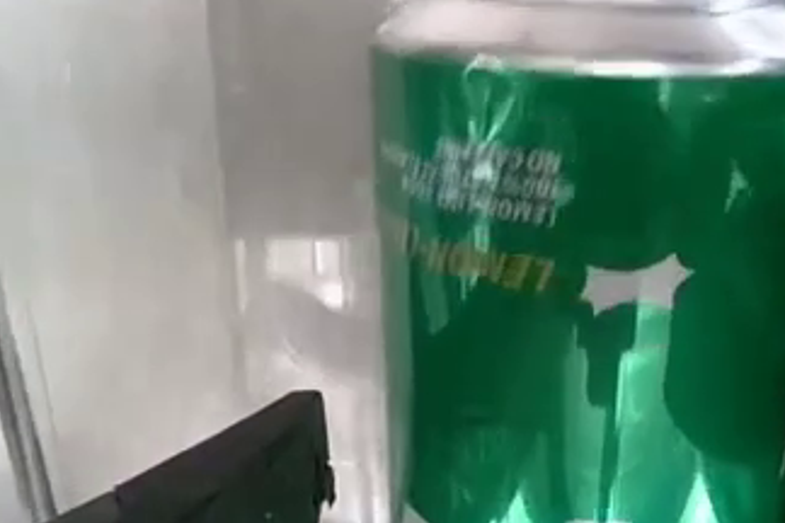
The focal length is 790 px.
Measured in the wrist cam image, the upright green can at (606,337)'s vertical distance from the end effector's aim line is 2.6 cm up.
